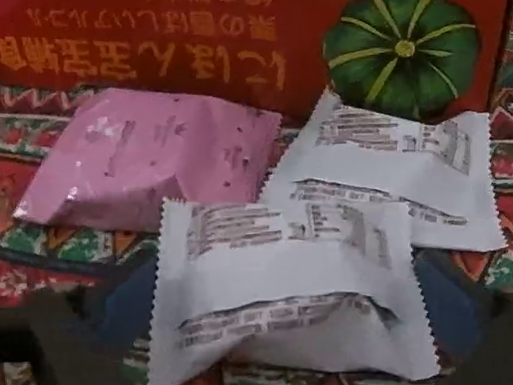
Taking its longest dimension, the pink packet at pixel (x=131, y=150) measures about 8.2 cm.
